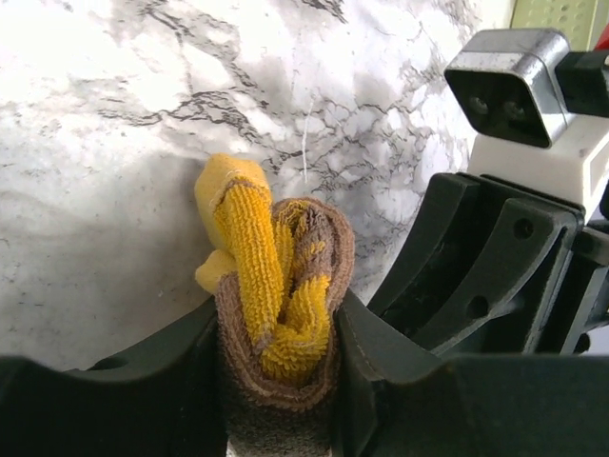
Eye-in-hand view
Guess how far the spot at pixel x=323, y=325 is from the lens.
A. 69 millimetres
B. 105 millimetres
B.

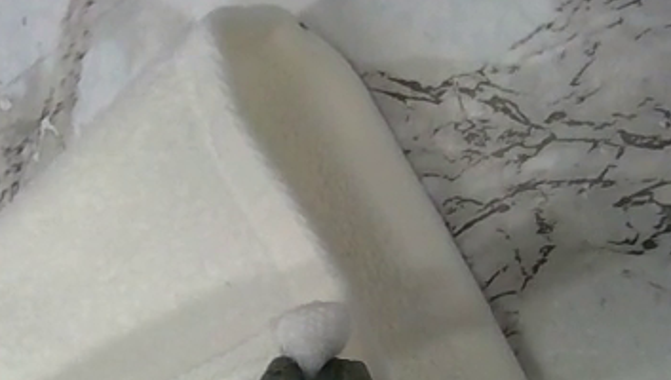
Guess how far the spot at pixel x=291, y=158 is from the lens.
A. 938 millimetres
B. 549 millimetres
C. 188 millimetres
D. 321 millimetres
C.

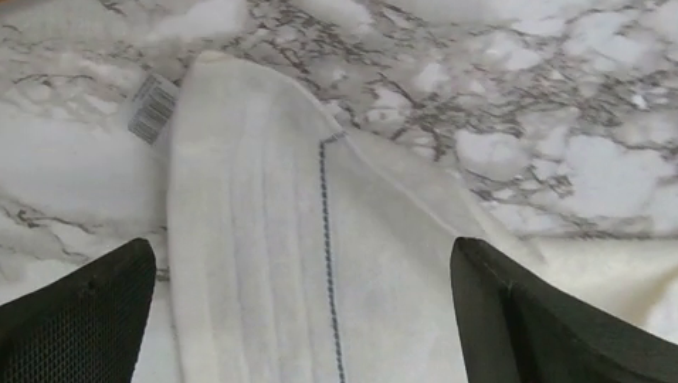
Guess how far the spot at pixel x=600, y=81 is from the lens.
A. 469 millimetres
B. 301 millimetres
B.

